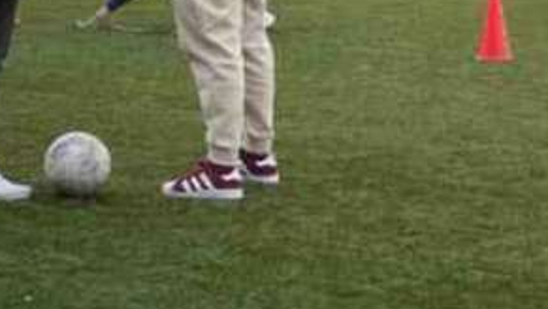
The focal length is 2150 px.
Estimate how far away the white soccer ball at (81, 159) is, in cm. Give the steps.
Edges: (42, 163), (112, 163)
Actual size ≈ 27.5 cm
Apparent size = 112 − 42 = 70 px
Distance = focal length × actual size ÷ apparent size = 2150 × 27.5 ÷ 70 = 844.6 cm
